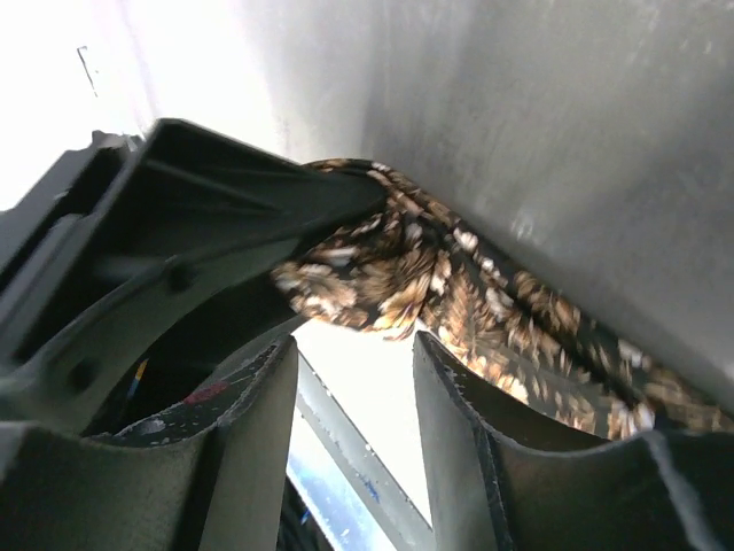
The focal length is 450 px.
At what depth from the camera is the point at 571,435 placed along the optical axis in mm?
70

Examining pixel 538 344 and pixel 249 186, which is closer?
pixel 538 344

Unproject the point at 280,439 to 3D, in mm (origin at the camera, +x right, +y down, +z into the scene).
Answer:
(-21, 39, 108)

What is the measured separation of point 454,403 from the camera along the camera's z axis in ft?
0.286

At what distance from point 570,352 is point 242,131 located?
0.221m

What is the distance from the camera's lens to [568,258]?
0.377 ft

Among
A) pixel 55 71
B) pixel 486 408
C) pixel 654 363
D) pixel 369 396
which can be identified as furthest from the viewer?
pixel 55 71

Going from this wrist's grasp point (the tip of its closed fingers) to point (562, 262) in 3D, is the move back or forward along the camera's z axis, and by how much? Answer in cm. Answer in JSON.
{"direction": "back", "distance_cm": 3.2}

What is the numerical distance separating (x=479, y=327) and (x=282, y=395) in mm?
65

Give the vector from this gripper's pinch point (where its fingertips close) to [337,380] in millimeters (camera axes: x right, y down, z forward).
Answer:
(-18, 54, 183)

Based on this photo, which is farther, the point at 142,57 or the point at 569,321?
the point at 142,57

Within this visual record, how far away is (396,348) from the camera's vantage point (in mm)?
222

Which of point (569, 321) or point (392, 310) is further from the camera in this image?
point (392, 310)

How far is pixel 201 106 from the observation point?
0.306 m

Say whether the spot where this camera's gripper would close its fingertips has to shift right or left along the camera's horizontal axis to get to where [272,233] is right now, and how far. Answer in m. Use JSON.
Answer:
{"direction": "left", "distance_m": 0.024}

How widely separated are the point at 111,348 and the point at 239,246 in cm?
4.1

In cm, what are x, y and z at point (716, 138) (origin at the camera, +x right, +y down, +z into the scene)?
(6.1, -2.5, 7.8)

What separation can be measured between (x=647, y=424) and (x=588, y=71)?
0.082m

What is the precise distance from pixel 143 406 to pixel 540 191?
0.131 m

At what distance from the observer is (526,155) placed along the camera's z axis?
11.1 centimetres

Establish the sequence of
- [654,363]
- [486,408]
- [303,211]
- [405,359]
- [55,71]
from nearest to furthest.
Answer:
[486,408]
[654,363]
[303,211]
[405,359]
[55,71]

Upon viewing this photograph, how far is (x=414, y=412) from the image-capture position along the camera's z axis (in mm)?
239

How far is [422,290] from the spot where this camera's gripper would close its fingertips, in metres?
0.028

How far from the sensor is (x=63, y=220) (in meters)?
0.111

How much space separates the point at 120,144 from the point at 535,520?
0.486 ft

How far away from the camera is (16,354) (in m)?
0.086

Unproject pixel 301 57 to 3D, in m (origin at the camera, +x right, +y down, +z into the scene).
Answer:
(-0.026, -0.087, 0.176)
